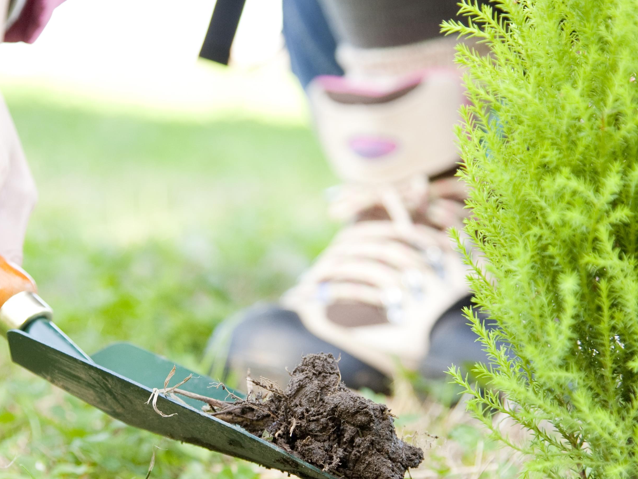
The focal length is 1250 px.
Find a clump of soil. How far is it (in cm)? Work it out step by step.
Location: (329, 428)
Endpoints: (251, 383), (408, 470)
Size in pixels = √((408 − 251)² + (470 − 383)²) = 179 px
Real size ≈ 7.2 cm
Distance from the camera = focal length × real size ÷ size in pixels = 1250 × 7.2 ÷ 179 = 50.3 cm
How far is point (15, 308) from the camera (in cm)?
55.6
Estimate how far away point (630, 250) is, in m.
0.44
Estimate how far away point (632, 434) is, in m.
0.46
